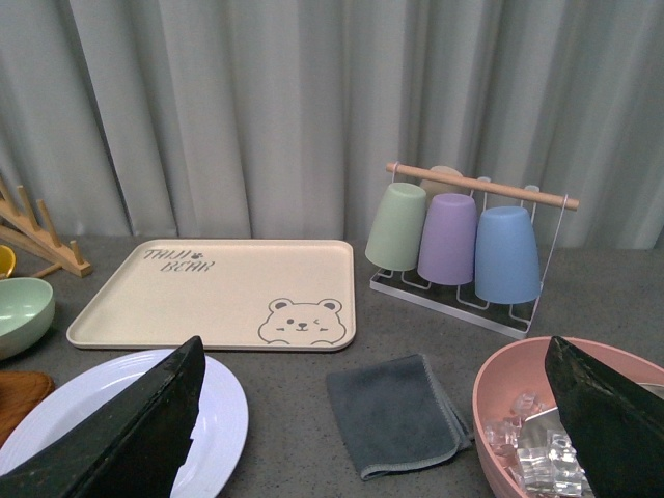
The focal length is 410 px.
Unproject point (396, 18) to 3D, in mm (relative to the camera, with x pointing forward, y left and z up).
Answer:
(596, -93, 343)

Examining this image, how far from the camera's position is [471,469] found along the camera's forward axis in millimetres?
382

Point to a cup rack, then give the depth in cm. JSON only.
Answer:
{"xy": [446, 302], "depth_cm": 59.5}

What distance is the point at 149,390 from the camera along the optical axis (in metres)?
0.078

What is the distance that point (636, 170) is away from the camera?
2.319 feet

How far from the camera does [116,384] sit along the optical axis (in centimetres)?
44.3

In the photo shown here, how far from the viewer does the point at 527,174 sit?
0.713 meters

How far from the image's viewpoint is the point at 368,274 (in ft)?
2.244

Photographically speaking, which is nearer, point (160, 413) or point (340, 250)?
point (160, 413)

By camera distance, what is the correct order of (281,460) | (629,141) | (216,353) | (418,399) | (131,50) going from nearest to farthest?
(281,460), (418,399), (216,353), (131,50), (629,141)

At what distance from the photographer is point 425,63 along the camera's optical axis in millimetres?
658

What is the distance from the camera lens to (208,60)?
620mm

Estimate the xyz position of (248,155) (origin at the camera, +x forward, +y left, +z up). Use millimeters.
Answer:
(716, 146, 172)

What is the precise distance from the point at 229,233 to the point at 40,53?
0.400 metres

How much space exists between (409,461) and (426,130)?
0.529 meters

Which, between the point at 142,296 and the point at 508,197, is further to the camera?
the point at 142,296

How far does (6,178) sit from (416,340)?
2.542ft

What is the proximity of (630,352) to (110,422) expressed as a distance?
62.2cm
